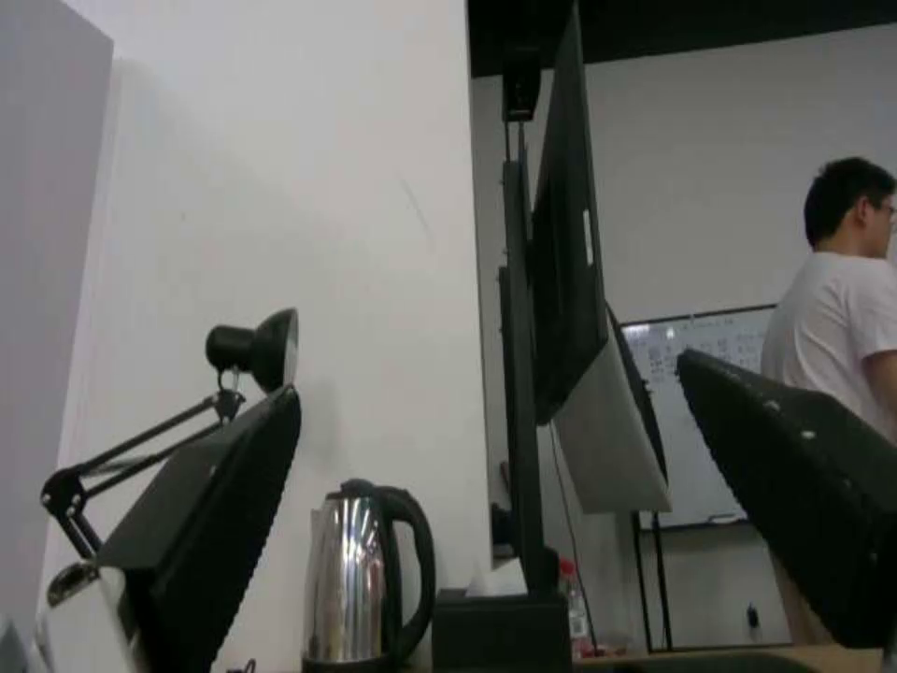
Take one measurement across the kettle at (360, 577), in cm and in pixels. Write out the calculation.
Physical size ~ 20.3 cm
Edges: (306, 575), (434, 580)
Apparent size = sqrt((434 - 306)**2 + (580 - 575)**2) = 128 px
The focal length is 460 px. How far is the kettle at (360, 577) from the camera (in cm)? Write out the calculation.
Depth = focal length * physical size / apparent size = 460 * 20.3 / 128 = 73.0 cm
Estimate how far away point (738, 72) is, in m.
2.782
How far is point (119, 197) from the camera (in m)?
0.973
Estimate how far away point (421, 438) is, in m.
0.859
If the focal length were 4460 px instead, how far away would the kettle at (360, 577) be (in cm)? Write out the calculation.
Depth = focal length * physical size / apparent size = 4460 * 20.3 / 128 = 707.3 cm
